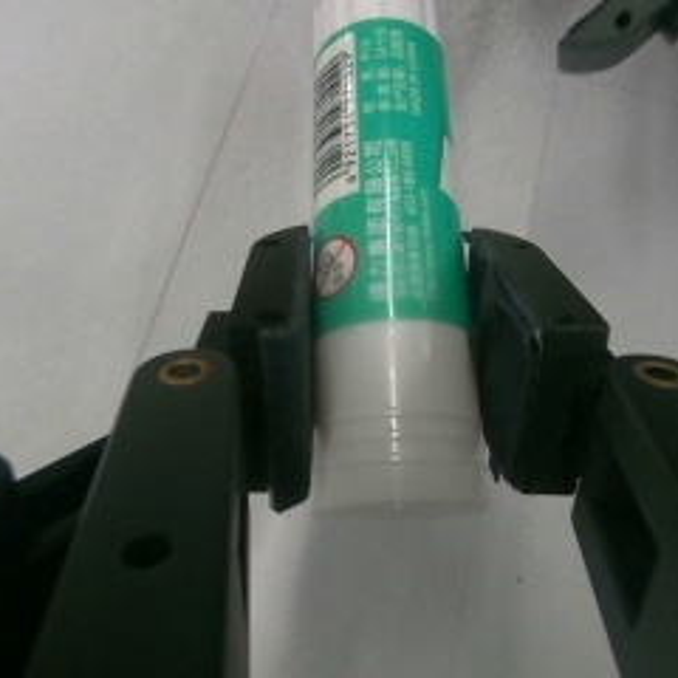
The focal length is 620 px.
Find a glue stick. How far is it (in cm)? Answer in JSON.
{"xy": [394, 382], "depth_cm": 8.6}
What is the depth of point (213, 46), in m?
0.186
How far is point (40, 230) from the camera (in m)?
0.162
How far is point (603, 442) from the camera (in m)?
0.077
